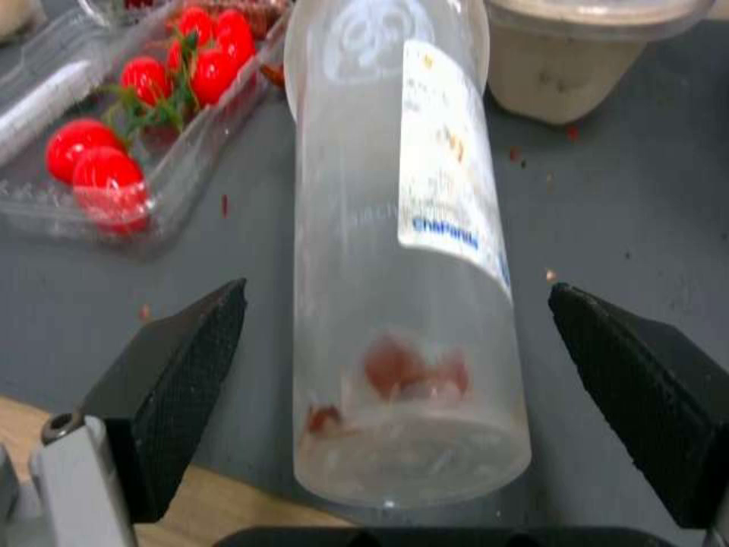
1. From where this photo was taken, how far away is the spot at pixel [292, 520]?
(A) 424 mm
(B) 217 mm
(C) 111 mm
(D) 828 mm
C
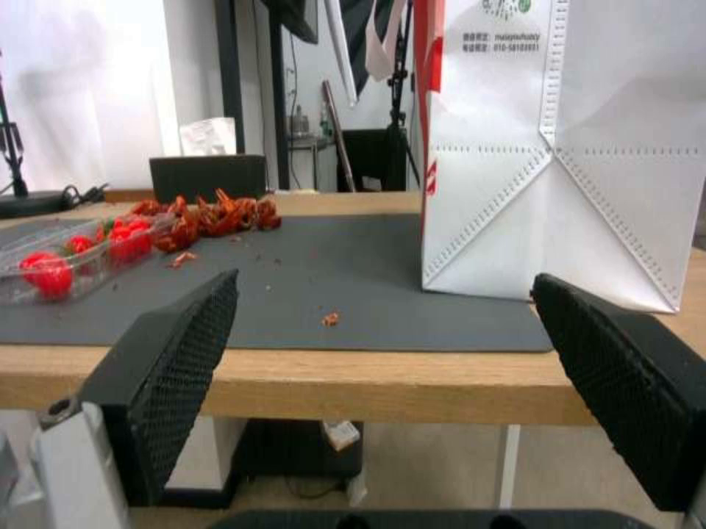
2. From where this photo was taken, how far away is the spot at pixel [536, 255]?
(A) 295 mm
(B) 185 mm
A
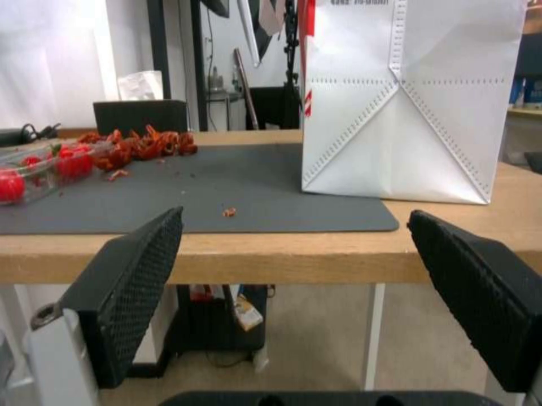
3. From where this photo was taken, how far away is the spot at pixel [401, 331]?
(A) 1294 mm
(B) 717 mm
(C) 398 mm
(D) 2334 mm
A
